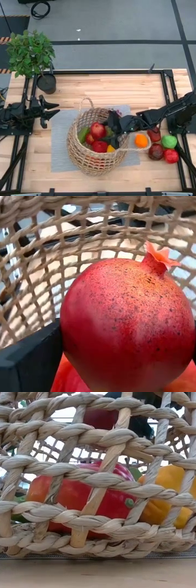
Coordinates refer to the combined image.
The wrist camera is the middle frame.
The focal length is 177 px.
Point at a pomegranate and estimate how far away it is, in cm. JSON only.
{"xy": [128, 327], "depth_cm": 7.5}
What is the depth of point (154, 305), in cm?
7.8
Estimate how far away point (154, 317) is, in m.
0.077
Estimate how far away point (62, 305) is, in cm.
9.5
